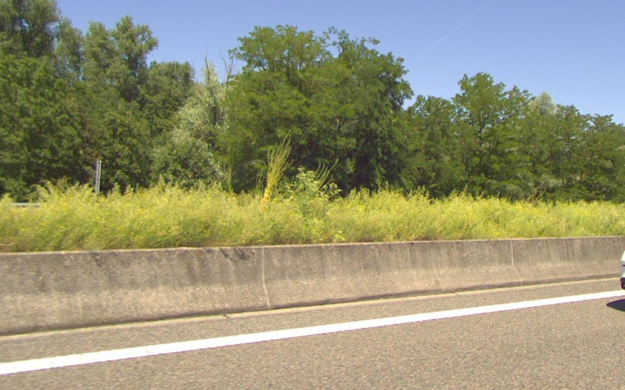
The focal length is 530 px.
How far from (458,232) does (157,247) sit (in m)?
5.36

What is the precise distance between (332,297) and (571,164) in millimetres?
53280

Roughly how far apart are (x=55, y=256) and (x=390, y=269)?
481 cm

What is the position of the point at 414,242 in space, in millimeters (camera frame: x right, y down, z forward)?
(1680, 760, 8723)

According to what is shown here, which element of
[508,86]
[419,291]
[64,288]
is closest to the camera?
[64,288]

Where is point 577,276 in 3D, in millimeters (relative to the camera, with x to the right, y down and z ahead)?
(2773, 818, 5541)

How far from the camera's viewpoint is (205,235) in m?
7.17

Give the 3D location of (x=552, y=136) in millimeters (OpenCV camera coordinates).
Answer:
(24774, -5828, 54798)

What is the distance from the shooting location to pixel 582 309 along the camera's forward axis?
548cm

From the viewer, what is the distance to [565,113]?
2146 inches

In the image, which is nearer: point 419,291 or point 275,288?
point 275,288

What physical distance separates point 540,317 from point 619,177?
5639 centimetres

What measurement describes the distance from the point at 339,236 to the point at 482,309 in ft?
7.56

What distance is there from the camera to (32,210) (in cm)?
654

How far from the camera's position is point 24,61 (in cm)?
4470

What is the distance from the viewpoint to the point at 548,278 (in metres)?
5.77

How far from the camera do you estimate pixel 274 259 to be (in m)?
7.39

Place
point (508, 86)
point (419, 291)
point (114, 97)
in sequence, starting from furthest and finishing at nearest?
point (114, 97) → point (508, 86) → point (419, 291)

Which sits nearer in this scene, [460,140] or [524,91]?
[460,140]

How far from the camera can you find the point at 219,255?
694 cm

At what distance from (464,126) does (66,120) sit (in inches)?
1389

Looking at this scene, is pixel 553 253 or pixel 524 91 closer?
pixel 553 253

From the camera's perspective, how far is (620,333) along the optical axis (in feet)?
19.4
